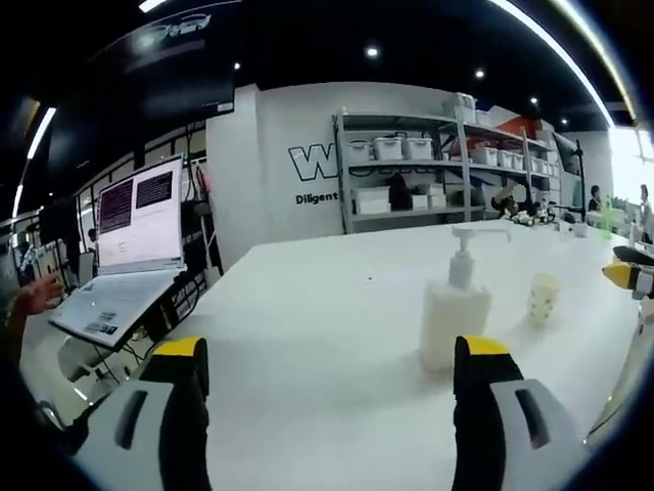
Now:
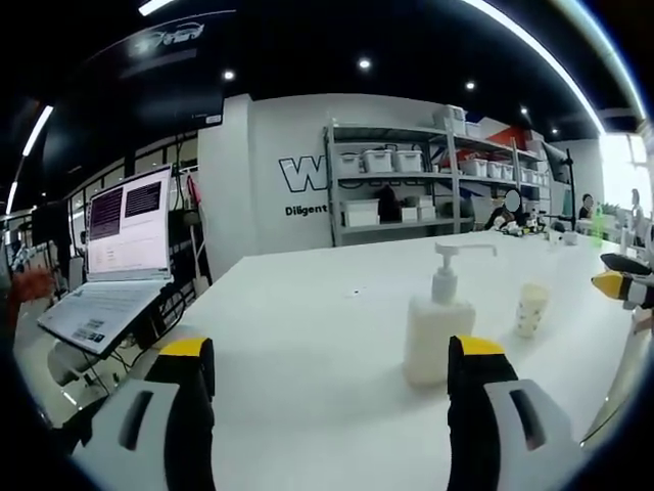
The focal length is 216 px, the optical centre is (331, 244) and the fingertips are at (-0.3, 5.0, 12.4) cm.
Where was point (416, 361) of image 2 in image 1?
[432, 347]
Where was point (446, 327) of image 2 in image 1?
[462, 313]
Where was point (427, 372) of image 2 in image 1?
[444, 358]
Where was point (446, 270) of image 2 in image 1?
[463, 253]
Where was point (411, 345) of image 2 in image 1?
[427, 330]
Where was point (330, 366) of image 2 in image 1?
[341, 354]
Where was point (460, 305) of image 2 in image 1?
[477, 290]
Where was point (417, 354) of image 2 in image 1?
[433, 339]
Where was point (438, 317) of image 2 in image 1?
[455, 302]
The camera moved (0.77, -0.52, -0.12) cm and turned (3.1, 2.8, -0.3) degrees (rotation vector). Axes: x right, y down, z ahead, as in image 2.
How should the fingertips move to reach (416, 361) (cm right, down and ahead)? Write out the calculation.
In image 1: (432, 347)
Lens distortion: too large to triangulate
Estimated depth ~ 22.9 cm
Right of the camera ~ 10.7 cm
Down from the camera ~ 14.7 cm
Offset = (right, down, depth) - fingertips = (10.7, 14.7, 22.9) - (-0.3, 5.0, 12.4) = (11.0, 9.7, 10.5) cm
Between the fingers? no
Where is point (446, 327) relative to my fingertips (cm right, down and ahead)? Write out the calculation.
In image 1: (462, 313)
Lens distortion: too large to triangulate
Estimated depth ~ 21.1 cm
Right of the camera ~ 13.2 cm
Down from the camera ~ 9.6 cm
Offset = (right, down, depth) - fingertips = (13.2, 9.6, 21.1) - (-0.3, 5.0, 12.4) = (13.5, 4.6, 8.7) cm
Between the fingers? no
